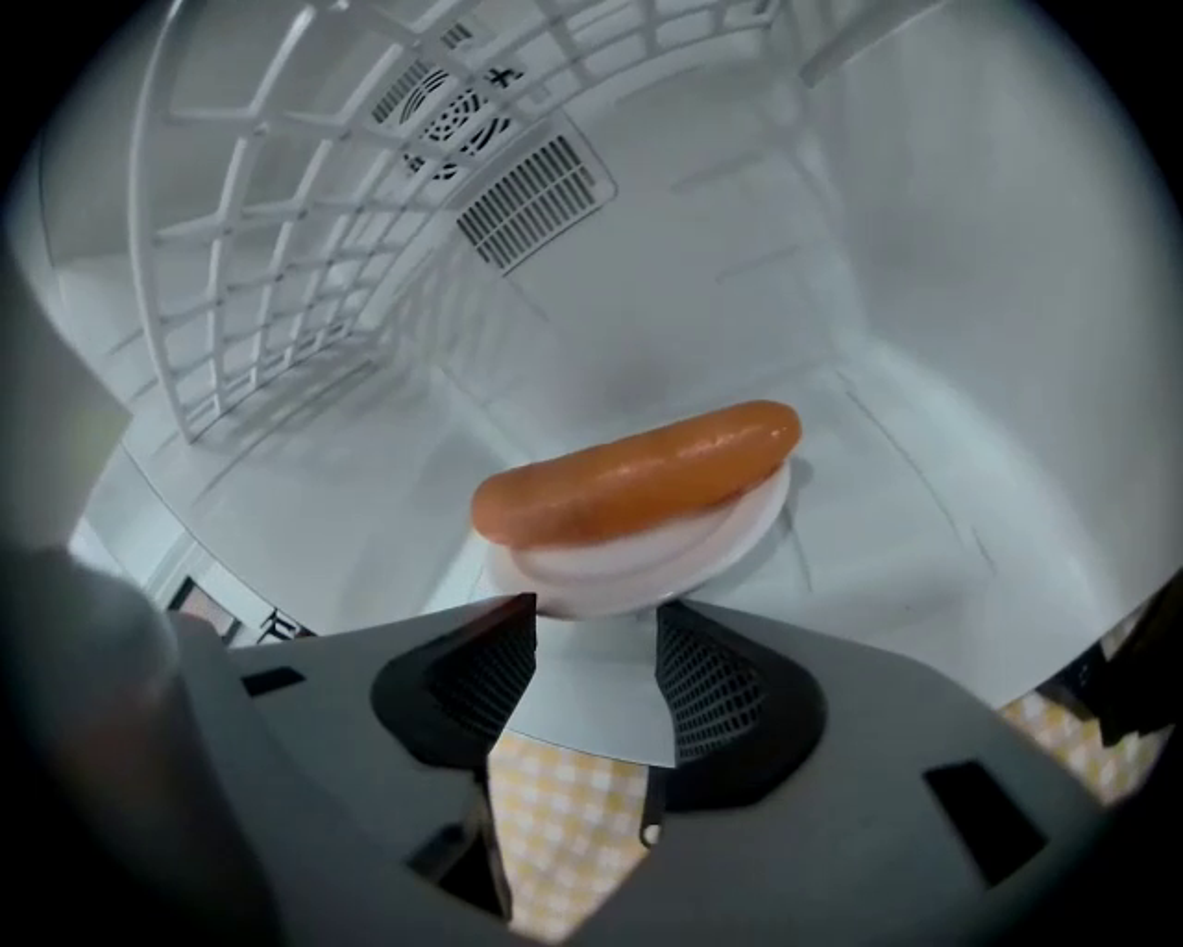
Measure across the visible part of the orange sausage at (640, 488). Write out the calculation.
Physical size ≈ 3.9 cm
Endpoints: (626, 438), (651, 525)
Apparent size = sqrt((651 - 626)^2 + (525 - 438)^2) = 91 px
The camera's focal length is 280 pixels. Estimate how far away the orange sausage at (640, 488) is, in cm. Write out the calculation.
Depth = focal length * physical size / apparent size = 280 * 3.9 / 91 = 12.0 cm
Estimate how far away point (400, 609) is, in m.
0.16
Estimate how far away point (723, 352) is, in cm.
15.6
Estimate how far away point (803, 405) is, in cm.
13.7
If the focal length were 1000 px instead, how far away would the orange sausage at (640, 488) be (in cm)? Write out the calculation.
Depth = focal length * physical size / apparent size = 1000 * 3.9 / 91 = 42.9 cm
